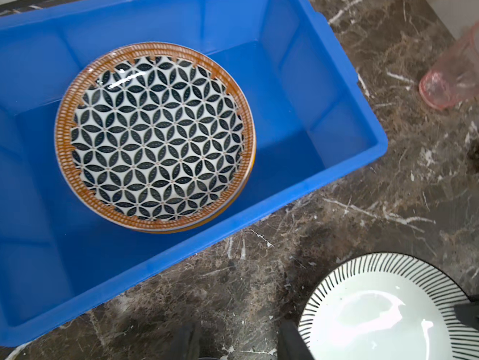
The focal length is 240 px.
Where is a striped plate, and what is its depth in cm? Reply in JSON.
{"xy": [400, 359], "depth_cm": 28.2}
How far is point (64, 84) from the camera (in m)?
0.277
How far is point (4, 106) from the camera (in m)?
0.268
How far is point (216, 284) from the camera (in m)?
0.285
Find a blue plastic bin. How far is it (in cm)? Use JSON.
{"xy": [50, 258], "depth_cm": 24.1}
